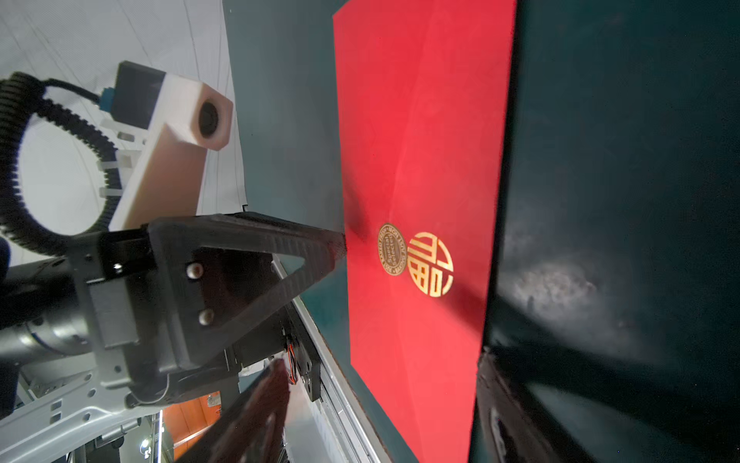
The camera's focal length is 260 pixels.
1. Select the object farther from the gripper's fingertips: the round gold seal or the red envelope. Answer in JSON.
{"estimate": "red envelope"}
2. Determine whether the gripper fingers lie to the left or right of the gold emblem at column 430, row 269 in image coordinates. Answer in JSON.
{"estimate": "left"}
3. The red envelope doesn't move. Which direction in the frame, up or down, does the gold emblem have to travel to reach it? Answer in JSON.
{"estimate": "up"}
